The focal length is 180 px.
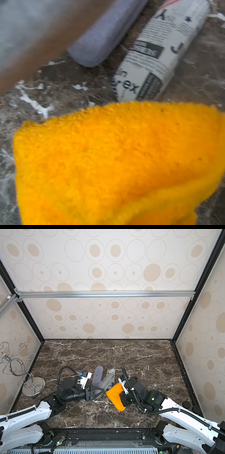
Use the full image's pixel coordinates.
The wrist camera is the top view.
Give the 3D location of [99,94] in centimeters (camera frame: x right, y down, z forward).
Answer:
(-1.9, -2.3, 26.9)

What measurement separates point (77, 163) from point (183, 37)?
0.204 metres

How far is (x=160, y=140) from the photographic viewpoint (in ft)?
0.228

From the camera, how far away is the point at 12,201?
252 mm

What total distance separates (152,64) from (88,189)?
18.0cm

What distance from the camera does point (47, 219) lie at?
0.080m

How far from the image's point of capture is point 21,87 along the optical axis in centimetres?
30.3

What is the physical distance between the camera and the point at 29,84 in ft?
0.988

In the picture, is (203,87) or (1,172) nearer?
(203,87)

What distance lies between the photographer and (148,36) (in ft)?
0.786

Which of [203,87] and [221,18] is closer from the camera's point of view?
[203,87]

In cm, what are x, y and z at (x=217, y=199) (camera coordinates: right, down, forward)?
(11.9, 9.1, 19.9)

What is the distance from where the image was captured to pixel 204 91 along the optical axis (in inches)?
9.35

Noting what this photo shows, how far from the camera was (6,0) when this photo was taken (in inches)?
2.45

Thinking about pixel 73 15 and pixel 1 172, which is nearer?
pixel 73 15

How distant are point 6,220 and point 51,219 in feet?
0.746

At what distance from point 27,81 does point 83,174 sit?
0.272 meters
